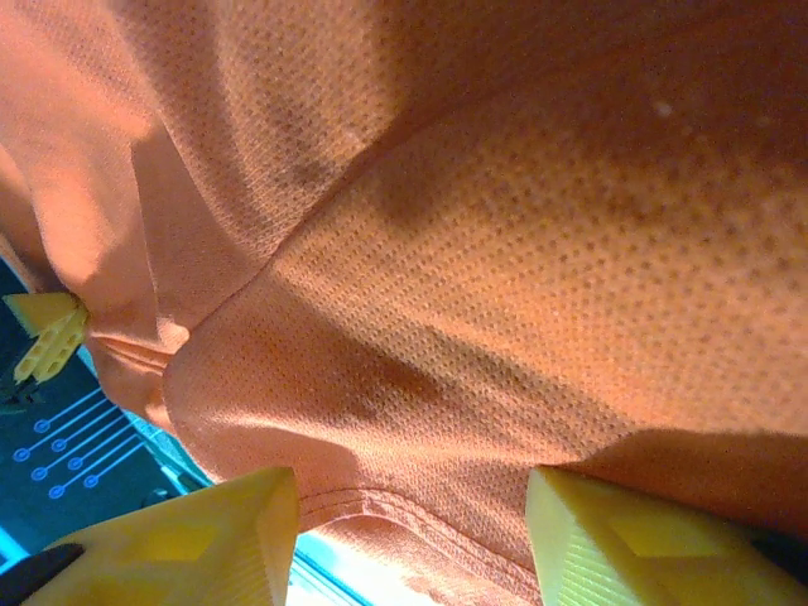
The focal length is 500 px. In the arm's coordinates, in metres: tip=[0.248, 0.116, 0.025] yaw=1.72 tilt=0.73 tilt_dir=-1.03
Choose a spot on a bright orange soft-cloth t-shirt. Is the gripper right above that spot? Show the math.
Bright orange soft-cloth t-shirt: at (410, 253)
Going straight down, the gripper lands at: (445, 454)
Error right in the picture ≈ -0.010 m
Error up in the picture ≈ 0.044 m
Picture right, in the arm's axes = (cos(yaw), sin(yaw)) = (cos(1.72), sin(1.72)) = (-0.149, 0.989)
Picture up, in the arm's axes = (-sin(yaw), cos(yaw)) = (-0.989, -0.149)
Move = error right × picture right + error up × picture up = -0.010 × (-0.149, 0.989) + 0.044 × (-0.989, -0.149) = (-0.042, -0.016) m
Goal = tip + move = (0.248, 0.116) + (-0.042, -0.016) = (0.206, 0.100) m
Distance to move = √((-0.042)² + (-0.016)²) = 0.045 m
Lined up (within 0.02 m)? 0.045 ≥ 0.02, so no
